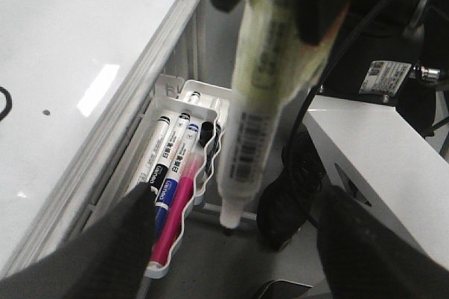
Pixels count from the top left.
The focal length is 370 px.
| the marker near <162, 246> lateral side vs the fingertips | left |
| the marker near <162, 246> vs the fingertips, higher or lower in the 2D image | lower |
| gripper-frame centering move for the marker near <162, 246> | 6.7 centimeters to the left, then 17.0 centimeters down |
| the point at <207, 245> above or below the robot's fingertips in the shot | below |
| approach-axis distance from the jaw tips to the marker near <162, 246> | 17.8 centimeters |
